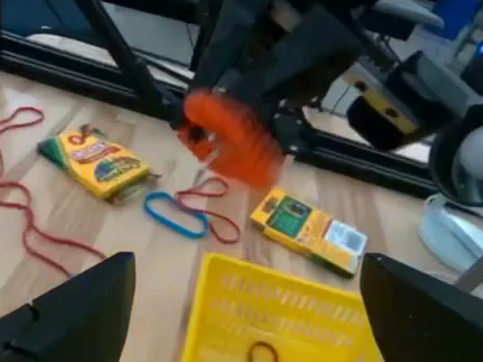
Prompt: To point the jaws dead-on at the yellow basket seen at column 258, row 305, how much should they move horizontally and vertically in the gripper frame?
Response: It's 1.1 in to the right and 5.5 in down in the gripper's frame.

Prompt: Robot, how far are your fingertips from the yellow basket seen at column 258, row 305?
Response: 9.1 in from the fingertips.

